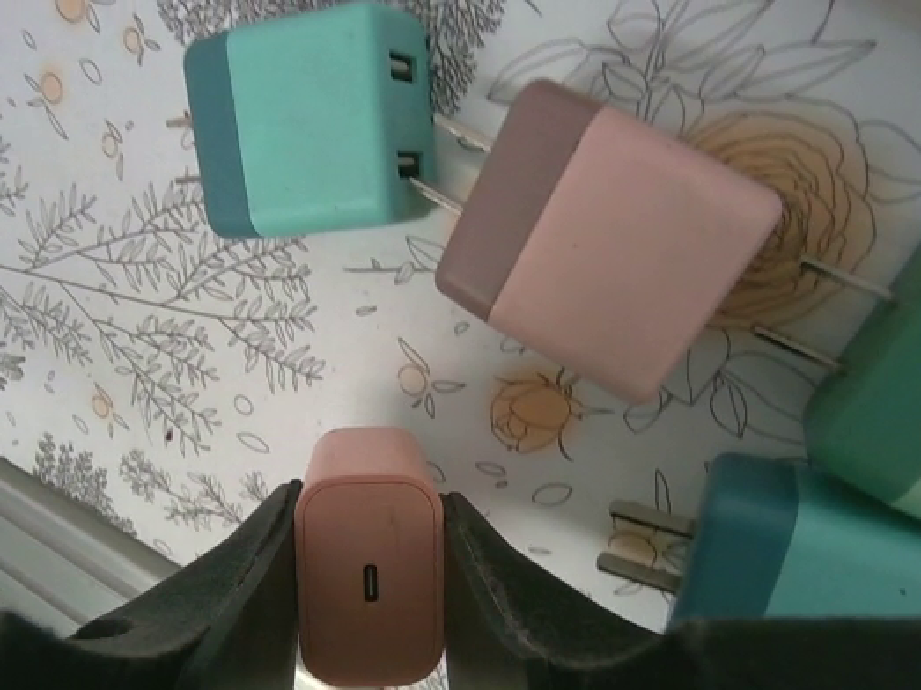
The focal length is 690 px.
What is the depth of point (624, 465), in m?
0.149
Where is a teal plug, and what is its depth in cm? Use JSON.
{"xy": [316, 120], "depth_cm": 13.1}
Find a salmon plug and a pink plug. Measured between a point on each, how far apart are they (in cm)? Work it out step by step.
Salmon plug: pixel (372, 597), depth ≈ 12.8 cm
Pink plug: pixel (606, 252), depth ≈ 11.2 cm
Gap across the image ≈ 7.1 cm
Depth gap = 12.8 - 11.2 = 1.6 cm
Total distance = √(gap across the image² + depth gap²) = √(7.1² + 1.6²) = 7.3 cm
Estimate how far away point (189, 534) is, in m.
0.227
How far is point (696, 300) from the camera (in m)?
0.109
